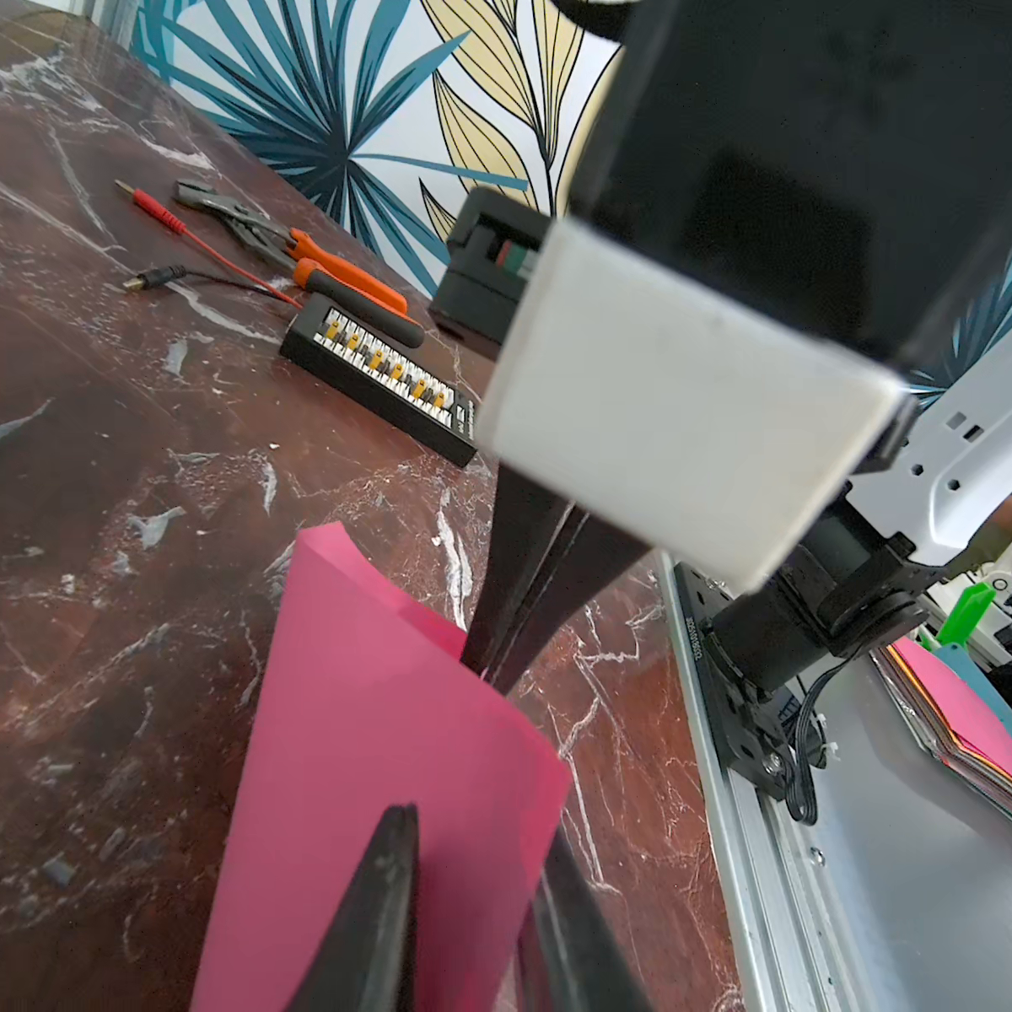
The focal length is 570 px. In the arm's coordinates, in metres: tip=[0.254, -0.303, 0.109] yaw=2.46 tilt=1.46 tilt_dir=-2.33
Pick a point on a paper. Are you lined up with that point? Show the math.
Paper: at (456, 761)
Spot straight below the gripper: (463, 823)
Gap right in the image ≈ -0.007 m
Gap up in the image ≈ 0.005 m
Image right, in the arm's axes = (cos(yaw), sin(yaw)) = (cos(2.46), sin(2.46)) = (-0.777, 0.630)
Image up, in the arm's axes = (-sin(yaw), cos(yaw)) = (-0.630, -0.777)
Move = gap right * image right + gap up * image up = -0.007 * (-0.777, 0.630) + 0.005 * (-0.630, -0.777) = (0.002, -0.008) m
Target = tip + move = (0.254, -0.303) + (0.002, -0.008) = (0.256, -0.311) m
Length of the move = sqrt(0.002^2 + (-0.008)^2) = 0.008 m
Lined up (within 0.02 m)? 0.008 < 0.02, so yes
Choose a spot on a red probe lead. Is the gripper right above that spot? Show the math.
Red probe lead: at (147, 201)
Spot straight below the gripper: (463, 823)
Gap right in the image ≈ -0.192 m
Gap up in the image ≈ 0.362 m
Image right, in the arm's axes = (cos(yaw), sin(yaw)) = (cos(2.46), sin(2.46)) = (-0.777, 0.630)
Image up, in the arm's axes = (-sin(yaw), cos(yaw)) = (-0.630, -0.777)
Move = gap right * image right + gap up * image up = -0.192 * (-0.777, 0.630) + 0.362 * (-0.630, -0.777) = (-0.079, -0.402) m
Target = tip + move = (0.254, -0.303) + (-0.079, -0.402) = (0.175, -0.705) m
Length of the move = sqrt((-0.079)^2 + (-0.402)^2) = 0.410 m
Lined up (within 0.02 m)? 0.410 >= 0.02, so no
